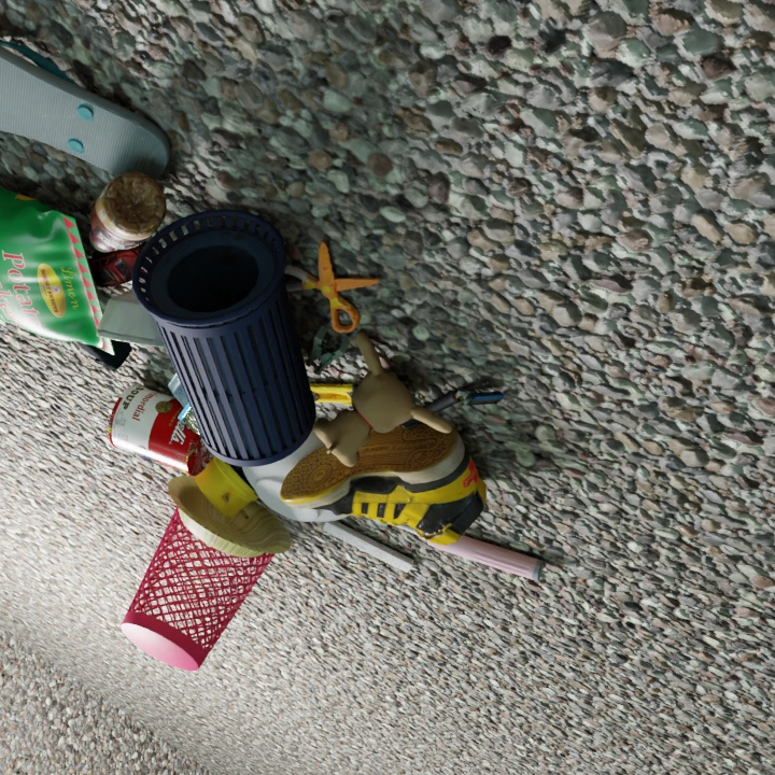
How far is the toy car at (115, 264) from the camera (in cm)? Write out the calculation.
Edge pixels: (89, 260), (135, 260)
True size across the view ≈ 5.0 cm
Size in pixels = 135 − 89 = 46 px
Focal length ≈ 990 px
Depth = focal length × true size / size in pixels = 990 × 5.0 / 46 = 107.6 cm
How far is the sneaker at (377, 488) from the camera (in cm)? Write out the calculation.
Edge pixels: (300, 459), (484, 506)
True size across the view ≈ 21.4 cm
Size in pixels = √((484 − 300)² + (506 − 459)²) = 190 px
Depth = focal length × true size / size in pixels = 990 × 21.4 / 190 = 111.5 cm
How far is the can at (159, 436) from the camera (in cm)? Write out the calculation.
Edge pixels: (110, 416), (211, 455)
True size across the view ≈ 13.8 cm
Size in pixels = √((211 − 110)² + (455 − 416)²) = 108 px
Depth = focal length × true size / size in pixels = 990 × 13.8 / 108 = 126.5 cm
